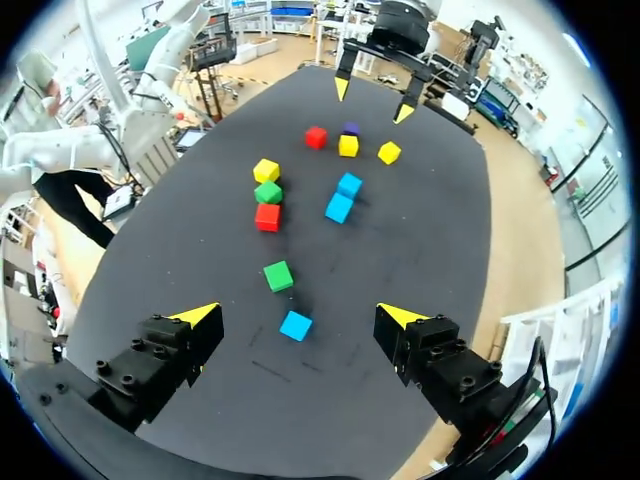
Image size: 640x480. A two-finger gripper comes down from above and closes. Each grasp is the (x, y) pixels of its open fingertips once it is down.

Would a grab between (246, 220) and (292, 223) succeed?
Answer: Yes

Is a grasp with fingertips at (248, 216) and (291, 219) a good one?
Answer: Yes

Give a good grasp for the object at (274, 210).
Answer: [[252, 219], [286, 221]]

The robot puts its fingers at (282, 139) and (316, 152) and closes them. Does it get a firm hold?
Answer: No

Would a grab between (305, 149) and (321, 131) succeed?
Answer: Yes

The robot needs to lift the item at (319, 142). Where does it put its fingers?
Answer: [[298, 140], [332, 142]]

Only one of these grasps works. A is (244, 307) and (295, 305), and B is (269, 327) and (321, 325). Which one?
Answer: B

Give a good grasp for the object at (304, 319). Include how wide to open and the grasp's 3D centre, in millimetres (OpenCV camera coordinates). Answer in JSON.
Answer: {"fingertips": [[278, 316], [313, 334]], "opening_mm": 52, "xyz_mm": [-13, 123, 258]}

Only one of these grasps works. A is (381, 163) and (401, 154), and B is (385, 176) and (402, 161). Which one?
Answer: A

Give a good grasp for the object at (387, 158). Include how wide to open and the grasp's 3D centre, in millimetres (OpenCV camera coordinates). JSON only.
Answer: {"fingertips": [[374, 145], [399, 168]], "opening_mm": 74, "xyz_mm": [167, -157, 394]}

